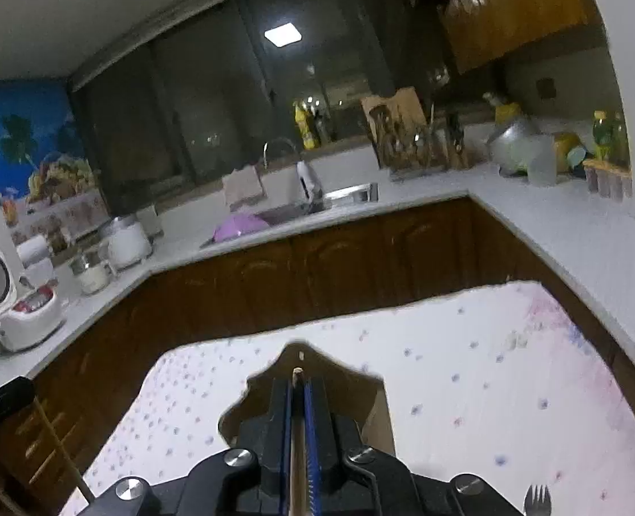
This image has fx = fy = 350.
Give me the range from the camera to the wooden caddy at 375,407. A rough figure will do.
about 0.3 meters
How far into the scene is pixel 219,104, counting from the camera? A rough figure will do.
about 1.9 meters
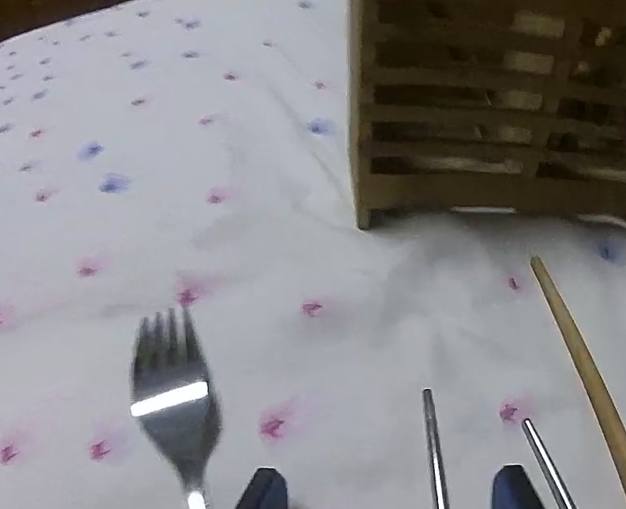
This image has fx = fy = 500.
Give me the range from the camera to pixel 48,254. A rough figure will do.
about 0.2 meters
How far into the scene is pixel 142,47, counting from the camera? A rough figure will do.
about 0.4 meters
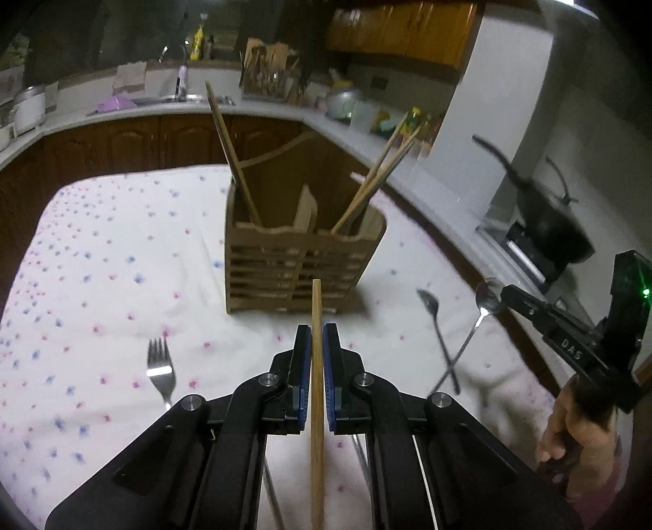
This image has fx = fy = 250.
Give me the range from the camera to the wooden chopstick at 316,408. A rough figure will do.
about 0.1 meters
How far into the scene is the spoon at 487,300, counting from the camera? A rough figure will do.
about 0.2 meters
